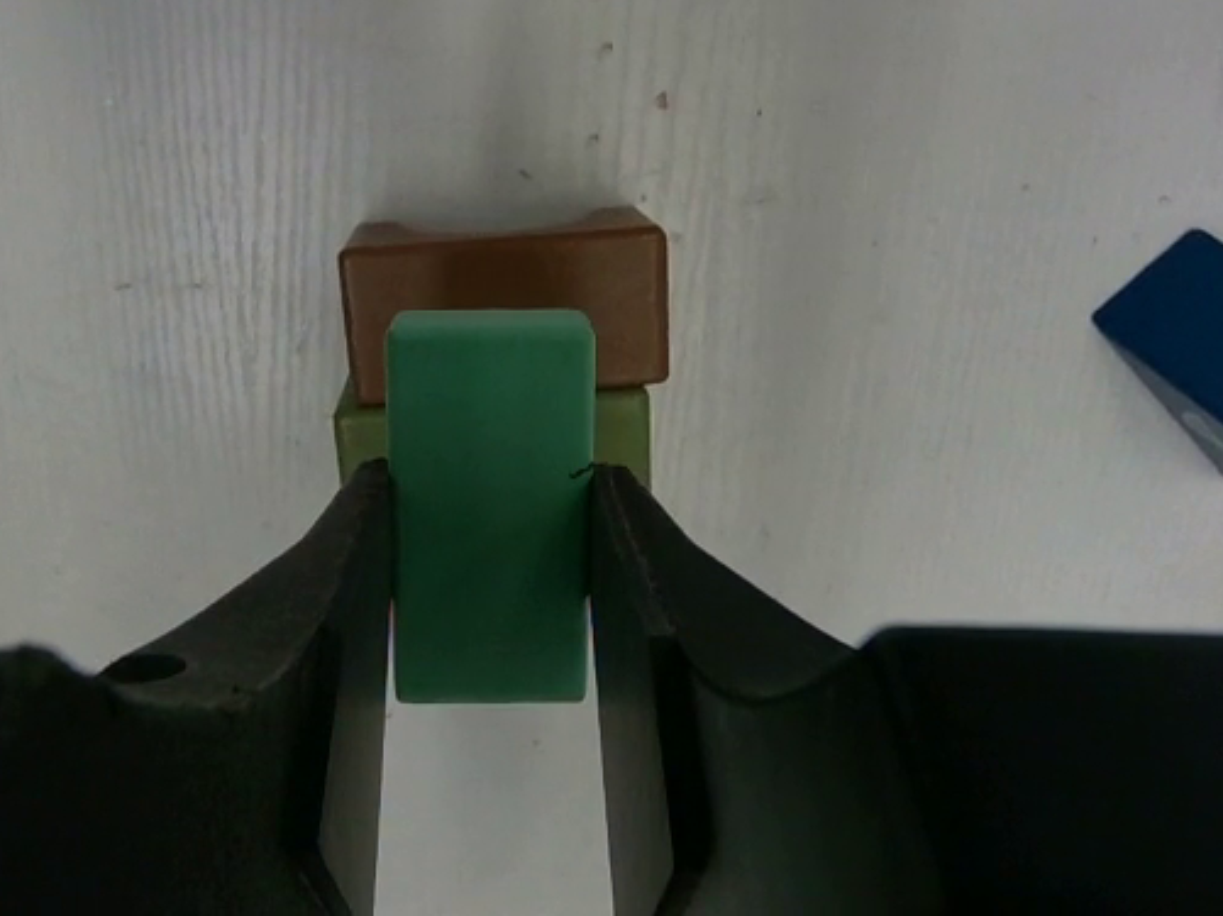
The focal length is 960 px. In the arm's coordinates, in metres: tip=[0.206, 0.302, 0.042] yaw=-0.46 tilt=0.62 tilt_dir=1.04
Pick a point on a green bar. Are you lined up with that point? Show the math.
Green bar: at (491, 501)
Where the gripper would land if lowered vertically: (501, 460)
Error right in the image ≈ -0.001 m
Error up in the image ≈ -0.002 m
Image right, in the arm's axes = (cos(yaw), sin(yaw)) = (cos(-0.46), sin(-0.46)) = (0.896, -0.444)
Image up, in the arm's axes = (-sin(yaw), cos(yaw)) = (0.444, 0.896)
Move = error right · image right + error up · image up = -0.001 · (0.896, -0.444) + (-0.002) · (0.444, 0.896) = (-0.002, -0.001) m
Goal = tip + move = (0.206, 0.302) + (-0.002, -0.001) = (0.204, 0.301) m
Length of the move = √((-0.002)² + (-0.001)²) = 0.002 m
Lined up (within 0.02 m)? 0.002 < 0.02, so yes
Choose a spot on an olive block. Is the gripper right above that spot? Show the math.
Olive block: at (621, 428)
Where the gripper would land if lowered vertically: (501, 460)
Error right in the image ≈ 0.023 m
Error up in the image ≈ -0.006 m, after correcting for the viewing angle (in raw pixels, the point is above the landing spot)
Image right, in the arm's axes = (cos(yaw), sin(yaw)) = (cos(-0.46), sin(-0.46)) = (0.896, -0.444)
Image up, in the arm's axes = (-sin(yaw), cos(yaw)) = (0.444, 0.896)
Move = error right · image right + error up · image up = 0.023 · (0.896, -0.444) + (-0.006) · (0.444, 0.896) = (0.018, -0.016) m
Goal = tip + move = (0.206, 0.302) + (0.018, -0.016) = (0.224, 0.286) m
Length of the move = √(0.018² + (-0.016)²) = 0.024 m
Lined up (within 0.02 m)? 0.024 ≥ 0.02, so no
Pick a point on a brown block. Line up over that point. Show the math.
Brown block: at (501, 284)
Where the gripper would land if lowered vertically: (501, 460)
Error right in the image ≈ 0.001 m
Error up in the image ≈ 0.022 m
Image right, in the arm's axes = (cos(yaw), sin(yaw)) = (cos(-0.46), sin(-0.46)) = (0.896, -0.444)
Image up, in the arm's axes = (-sin(yaw), cos(yaw)) = (0.444, 0.896)
Move = error right · image right + error up · image up = 0.001 · (0.896, -0.444) + 0.022 · (0.444, 0.896) = (0.011, 0.019) m
Goal = tip + move = (0.206, 0.302) + (0.011, 0.019) = (0.217, 0.321) m
Length of the move = √(0.011² + 0.019²) = 0.022 m
Lined up before the move (within 0.02 m)? 0.022 ≥ 0.02, so no
